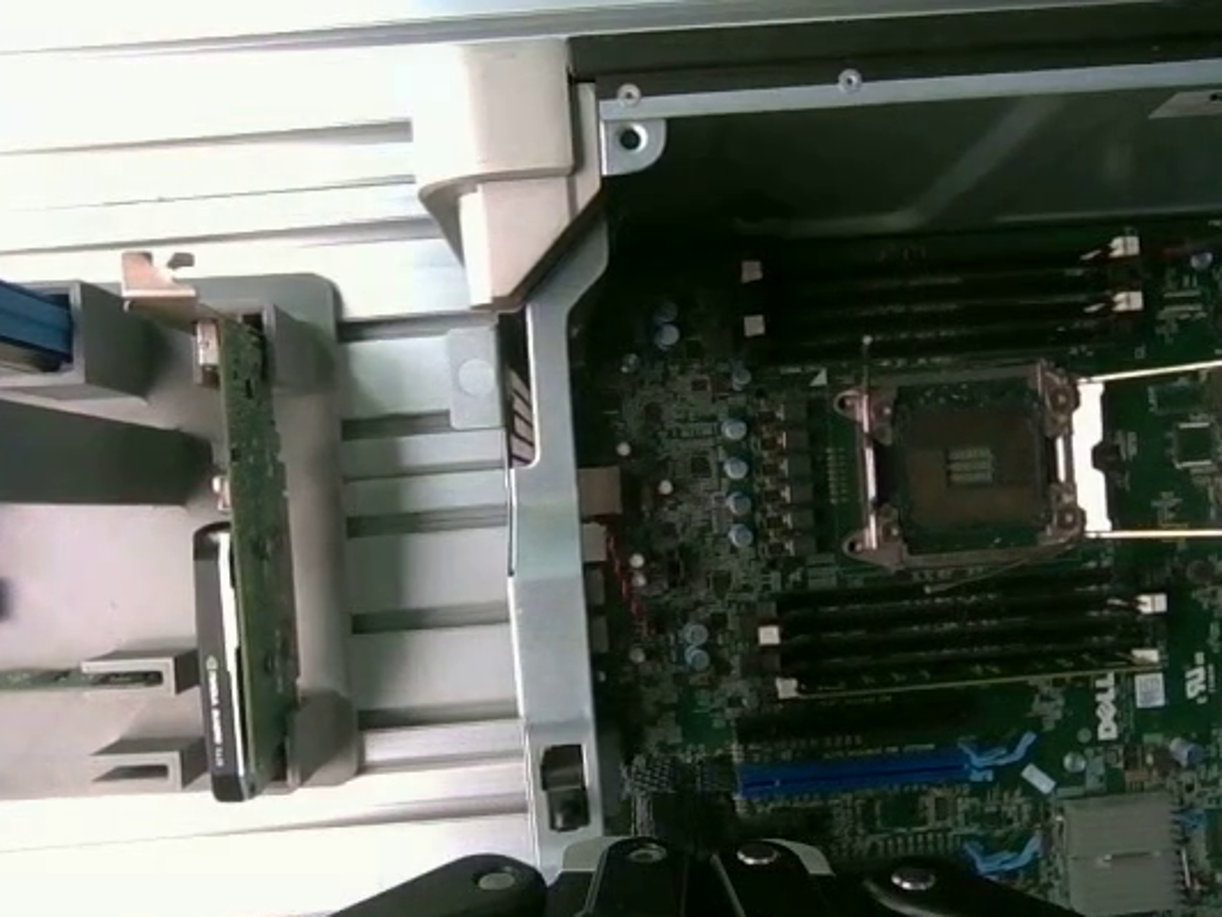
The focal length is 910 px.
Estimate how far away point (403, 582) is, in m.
0.368
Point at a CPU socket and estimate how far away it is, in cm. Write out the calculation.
Location: (963, 449)
Edge pixels: (862, 472), (1071, 461)
Size in the image = sqrt((1071 - 862)^2 + (472 - 461)^2) = 209 px
True size ≈ 8.2 cm
Distance from the camera = focal length * true size / size in the image = 910 * 8.2 / 209 = 35.7 cm
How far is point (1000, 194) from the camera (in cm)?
31.2
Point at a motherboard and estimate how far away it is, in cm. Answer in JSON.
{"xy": [952, 518], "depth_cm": 35.1}
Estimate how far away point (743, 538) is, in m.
0.345
